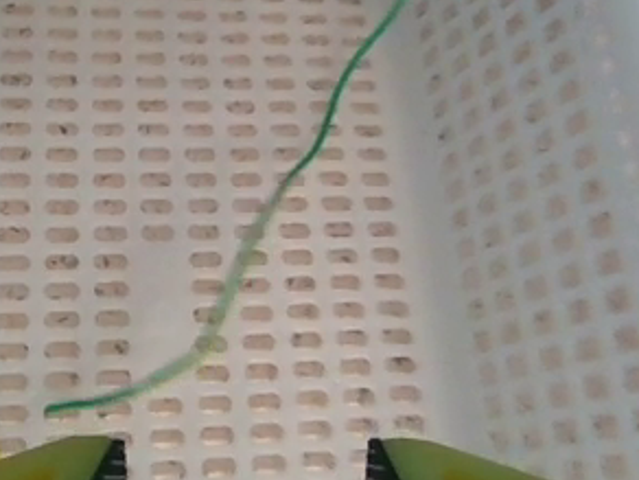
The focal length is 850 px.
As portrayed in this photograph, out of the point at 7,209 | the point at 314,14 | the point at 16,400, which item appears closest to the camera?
the point at 16,400

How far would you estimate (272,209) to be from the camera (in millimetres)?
295

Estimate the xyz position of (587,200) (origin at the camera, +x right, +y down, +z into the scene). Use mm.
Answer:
(75, -12, 247)

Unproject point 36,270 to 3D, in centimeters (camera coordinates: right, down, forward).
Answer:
(-9.1, 1.0, 26.8)

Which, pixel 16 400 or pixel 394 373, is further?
pixel 394 373

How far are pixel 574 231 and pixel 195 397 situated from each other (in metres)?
0.124

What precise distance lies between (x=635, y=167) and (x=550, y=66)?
4.5cm

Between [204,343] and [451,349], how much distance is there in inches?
3.24

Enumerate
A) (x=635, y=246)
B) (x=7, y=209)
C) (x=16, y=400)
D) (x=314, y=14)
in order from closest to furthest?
(x=635, y=246), (x=16, y=400), (x=7, y=209), (x=314, y=14)

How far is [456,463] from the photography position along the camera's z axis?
0.278 feet

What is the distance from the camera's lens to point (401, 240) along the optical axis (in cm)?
30.5

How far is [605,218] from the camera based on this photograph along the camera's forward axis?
24.3 cm

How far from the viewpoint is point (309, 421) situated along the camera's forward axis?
278 mm

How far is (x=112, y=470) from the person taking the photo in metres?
0.085

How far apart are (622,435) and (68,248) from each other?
0.560 ft

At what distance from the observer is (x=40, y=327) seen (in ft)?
0.862

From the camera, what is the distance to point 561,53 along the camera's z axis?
25.7 cm

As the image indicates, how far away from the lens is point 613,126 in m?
0.239

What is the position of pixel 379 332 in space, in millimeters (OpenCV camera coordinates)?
(20, 30, 293)

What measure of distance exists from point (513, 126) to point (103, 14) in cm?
15.0

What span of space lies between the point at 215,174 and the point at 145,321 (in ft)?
0.186

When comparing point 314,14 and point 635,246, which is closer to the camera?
point 635,246
